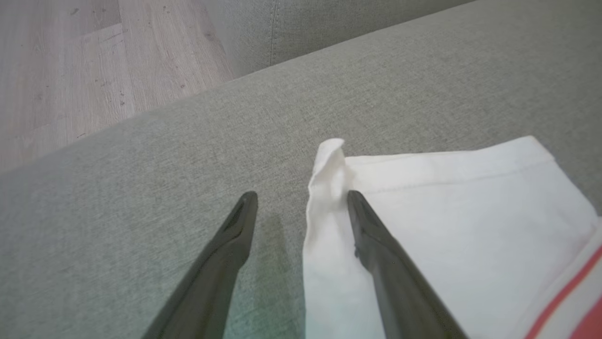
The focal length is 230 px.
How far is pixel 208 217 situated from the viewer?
4.70 inches

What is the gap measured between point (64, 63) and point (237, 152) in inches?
35.30

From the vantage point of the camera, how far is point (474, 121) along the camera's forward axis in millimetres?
138

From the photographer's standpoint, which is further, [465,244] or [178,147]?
[178,147]

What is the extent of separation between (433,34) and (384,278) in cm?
20.4

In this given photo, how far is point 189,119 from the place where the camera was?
152 mm

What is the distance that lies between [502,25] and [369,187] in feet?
0.66

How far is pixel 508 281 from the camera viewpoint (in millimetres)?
98

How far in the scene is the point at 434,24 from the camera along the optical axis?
7.47 inches

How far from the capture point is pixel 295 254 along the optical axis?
4.31 inches

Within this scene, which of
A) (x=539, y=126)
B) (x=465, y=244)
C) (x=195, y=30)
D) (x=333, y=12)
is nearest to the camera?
(x=465, y=244)

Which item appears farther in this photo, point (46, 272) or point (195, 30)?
point (195, 30)

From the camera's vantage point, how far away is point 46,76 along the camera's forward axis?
2.046 ft

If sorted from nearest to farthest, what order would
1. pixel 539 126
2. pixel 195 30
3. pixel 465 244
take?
pixel 465 244 → pixel 539 126 → pixel 195 30

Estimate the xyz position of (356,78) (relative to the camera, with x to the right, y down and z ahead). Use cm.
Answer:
(3.9, -7.0, 15.9)

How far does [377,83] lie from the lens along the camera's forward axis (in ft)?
0.51

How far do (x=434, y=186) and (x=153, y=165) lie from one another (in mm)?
159

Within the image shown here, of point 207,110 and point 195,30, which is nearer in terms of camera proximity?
point 207,110

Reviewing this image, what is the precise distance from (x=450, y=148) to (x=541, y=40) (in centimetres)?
14.9

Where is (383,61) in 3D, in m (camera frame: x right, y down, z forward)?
(0.061, -0.086, 0.166)

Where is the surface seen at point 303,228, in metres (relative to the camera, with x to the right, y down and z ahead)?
(0.001, 0.024, 0.115)

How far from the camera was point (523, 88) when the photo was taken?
14.8 centimetres

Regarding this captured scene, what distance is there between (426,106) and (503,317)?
4.61 inches
